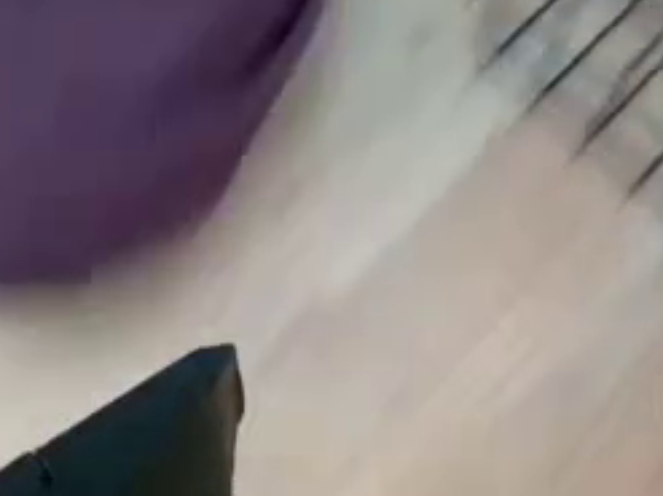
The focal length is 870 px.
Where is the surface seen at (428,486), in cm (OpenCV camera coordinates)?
(3.4, 8.4, 30.8)

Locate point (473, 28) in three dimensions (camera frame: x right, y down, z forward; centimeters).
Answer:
(5.9, -9.1, 35.6)

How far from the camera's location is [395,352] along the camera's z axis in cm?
32.0

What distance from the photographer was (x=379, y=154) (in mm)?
341

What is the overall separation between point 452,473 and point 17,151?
0.595ft

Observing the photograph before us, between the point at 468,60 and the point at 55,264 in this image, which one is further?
the point at 468,60

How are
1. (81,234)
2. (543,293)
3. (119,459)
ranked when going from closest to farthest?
(119,459)
(81,234)
(543,293)

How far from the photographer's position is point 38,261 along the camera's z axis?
276 mm

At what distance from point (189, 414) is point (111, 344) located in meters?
0.246

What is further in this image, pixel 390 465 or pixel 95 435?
pixel 390 465

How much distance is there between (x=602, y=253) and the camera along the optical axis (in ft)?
1.083

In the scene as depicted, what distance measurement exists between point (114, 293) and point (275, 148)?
8.2 cm

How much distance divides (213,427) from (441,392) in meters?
0.232

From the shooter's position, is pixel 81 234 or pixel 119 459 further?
pixel 81 234

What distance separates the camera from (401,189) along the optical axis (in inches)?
13.28

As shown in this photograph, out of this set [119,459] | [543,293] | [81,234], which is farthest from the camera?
[543,293]

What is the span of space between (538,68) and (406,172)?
0.236 feet

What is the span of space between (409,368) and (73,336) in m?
0.123

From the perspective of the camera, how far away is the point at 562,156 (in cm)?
34.1

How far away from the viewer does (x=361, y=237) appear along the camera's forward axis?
0.332 metres

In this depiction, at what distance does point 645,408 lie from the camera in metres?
0.315

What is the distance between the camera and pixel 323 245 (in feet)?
1.087

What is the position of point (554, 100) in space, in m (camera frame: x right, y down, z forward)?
(0.091, -0.060, 0.347)
